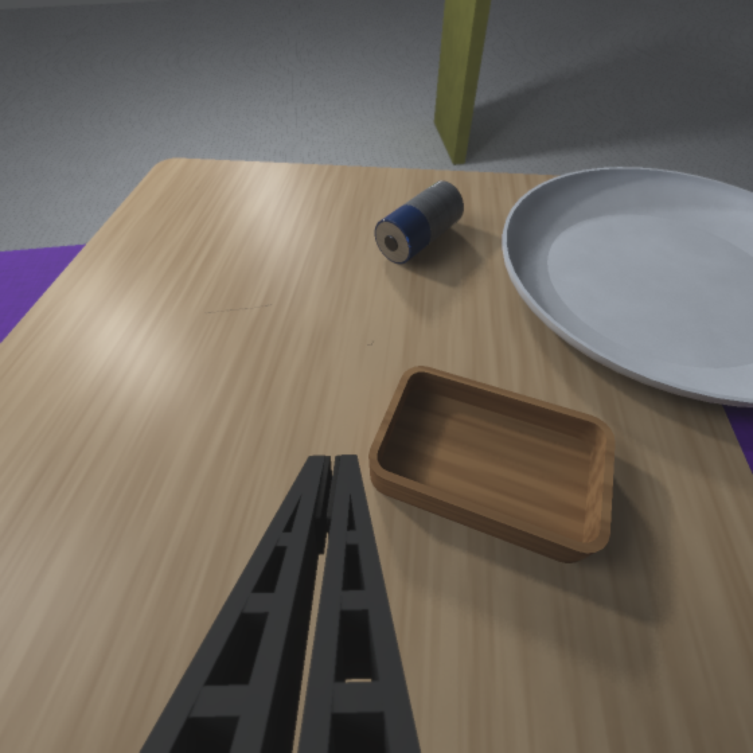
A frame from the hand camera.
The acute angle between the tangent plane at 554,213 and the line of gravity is 72 deg.
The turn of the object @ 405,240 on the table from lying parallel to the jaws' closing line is 47 deg.
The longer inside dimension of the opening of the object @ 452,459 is 75 mm.
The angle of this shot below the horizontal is 55 deg.
